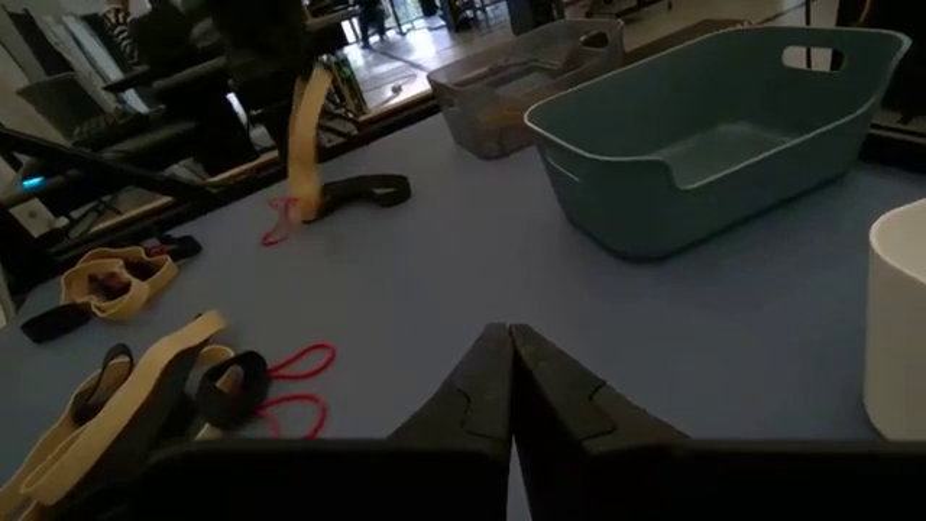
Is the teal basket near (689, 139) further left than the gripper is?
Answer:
No.
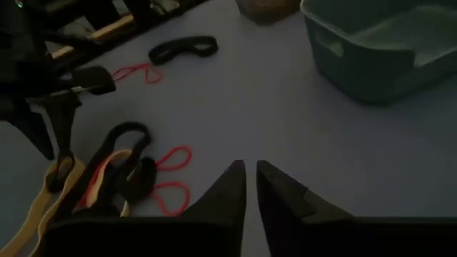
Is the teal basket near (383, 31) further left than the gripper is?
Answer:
No.
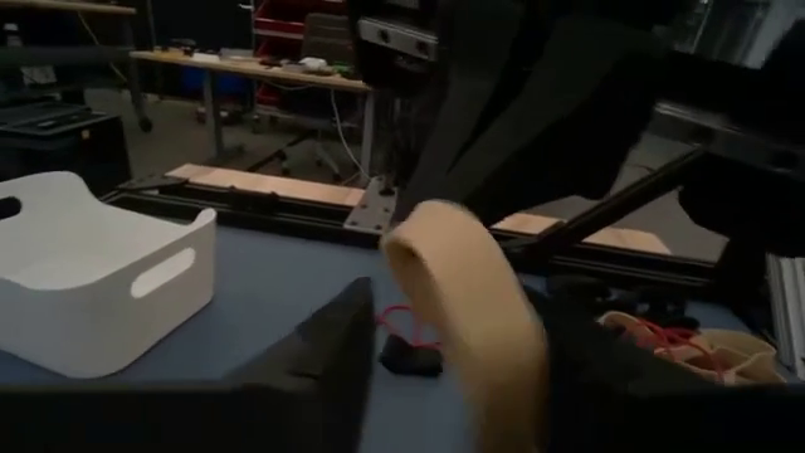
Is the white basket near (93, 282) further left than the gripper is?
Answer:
Yes.
